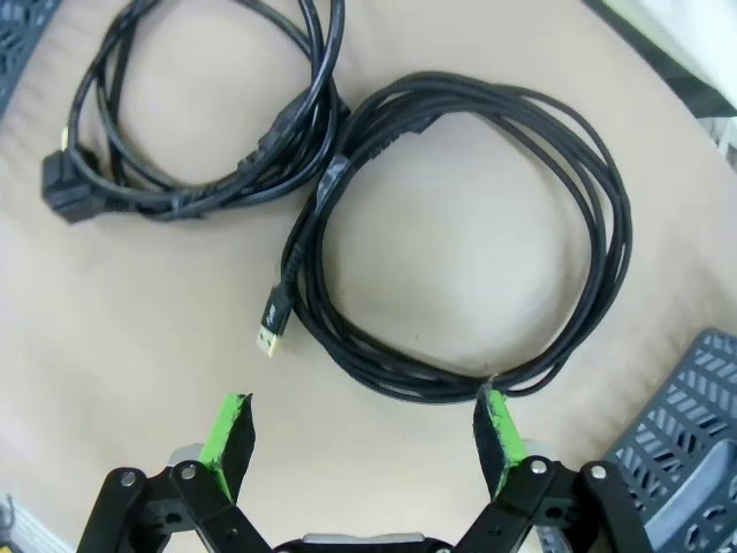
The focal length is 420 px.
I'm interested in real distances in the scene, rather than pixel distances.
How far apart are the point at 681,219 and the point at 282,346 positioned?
0.829 ft

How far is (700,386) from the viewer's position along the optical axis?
193 millimetres

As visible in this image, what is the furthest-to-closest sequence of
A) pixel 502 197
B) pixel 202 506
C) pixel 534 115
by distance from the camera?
pixel 502 197, pixel 534 115, pixel 202 506

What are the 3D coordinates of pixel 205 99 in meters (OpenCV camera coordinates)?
(-0.087, -0.099, 0.196)

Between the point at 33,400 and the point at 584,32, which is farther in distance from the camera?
the point at 33,400

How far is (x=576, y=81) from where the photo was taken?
19.0 cm

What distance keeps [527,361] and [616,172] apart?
0.359 ft

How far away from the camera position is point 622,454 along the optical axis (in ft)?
0.731

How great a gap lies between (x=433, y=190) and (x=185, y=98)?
14.3 centimetres

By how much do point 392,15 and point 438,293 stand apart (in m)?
0.150

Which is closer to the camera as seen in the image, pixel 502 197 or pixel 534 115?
pixel 534 115

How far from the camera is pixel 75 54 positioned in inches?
7.42

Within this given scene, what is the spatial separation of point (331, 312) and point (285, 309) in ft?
0.082

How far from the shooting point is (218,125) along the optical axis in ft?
0.654

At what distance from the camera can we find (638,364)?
224 millimetres

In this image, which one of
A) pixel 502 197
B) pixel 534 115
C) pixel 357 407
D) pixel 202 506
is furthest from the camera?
pixel 357 407

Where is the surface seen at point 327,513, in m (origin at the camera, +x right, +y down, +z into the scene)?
(-0.027, 0.152, 0.249)

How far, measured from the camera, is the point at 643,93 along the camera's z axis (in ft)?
0.619

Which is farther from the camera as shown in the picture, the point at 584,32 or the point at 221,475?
the point at 584,32

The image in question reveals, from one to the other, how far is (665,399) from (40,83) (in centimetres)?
46.5

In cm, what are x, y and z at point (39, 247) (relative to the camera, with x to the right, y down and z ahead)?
(-21.8, -2.5, 21.5)

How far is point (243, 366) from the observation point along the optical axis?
8.96 inches

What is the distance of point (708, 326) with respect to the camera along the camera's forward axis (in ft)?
0.716
